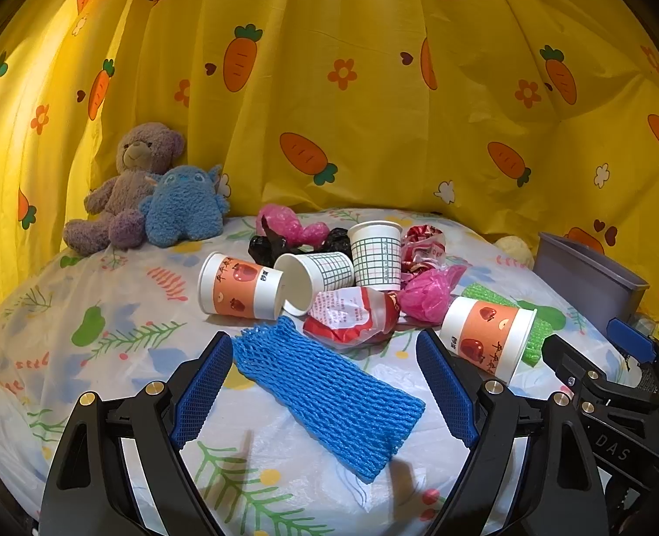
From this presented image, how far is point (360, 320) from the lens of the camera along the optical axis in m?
0.227

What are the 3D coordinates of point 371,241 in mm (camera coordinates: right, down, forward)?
(47, -30, 291)

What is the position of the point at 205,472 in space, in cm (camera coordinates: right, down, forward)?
(-7.8, 13.0, 11.7)

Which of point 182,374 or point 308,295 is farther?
point 308,295

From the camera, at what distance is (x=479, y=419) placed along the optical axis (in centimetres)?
6.1

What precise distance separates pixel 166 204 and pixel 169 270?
0.553 feet

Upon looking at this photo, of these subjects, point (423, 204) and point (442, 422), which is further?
point (423, 204)

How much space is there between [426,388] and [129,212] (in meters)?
0.558

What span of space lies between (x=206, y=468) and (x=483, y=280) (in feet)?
1.355

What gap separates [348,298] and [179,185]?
1.441 feet

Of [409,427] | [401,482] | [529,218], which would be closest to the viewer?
[401,482]

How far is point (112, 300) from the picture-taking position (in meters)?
0.273

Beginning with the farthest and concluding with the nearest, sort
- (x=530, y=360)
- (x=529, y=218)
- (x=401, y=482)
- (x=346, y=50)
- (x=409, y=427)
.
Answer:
(x=529, y=218)
(x=346, y=50)
(x=530, y=360)
(x=409, y=427)
(x=401, y=482)

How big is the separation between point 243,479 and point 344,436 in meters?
0.072

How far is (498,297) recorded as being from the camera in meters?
0.261

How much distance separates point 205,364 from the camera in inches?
3.36

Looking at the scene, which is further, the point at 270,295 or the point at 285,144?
the point at 285,144

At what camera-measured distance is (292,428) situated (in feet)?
0.523

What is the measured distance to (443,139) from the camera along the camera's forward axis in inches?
19.70

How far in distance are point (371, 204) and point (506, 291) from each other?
38.7 cm

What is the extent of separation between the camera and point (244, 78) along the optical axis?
0.472 meters

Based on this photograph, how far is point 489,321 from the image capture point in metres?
0.189

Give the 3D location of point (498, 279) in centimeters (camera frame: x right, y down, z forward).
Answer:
(27.6, 1.9, 37.0)
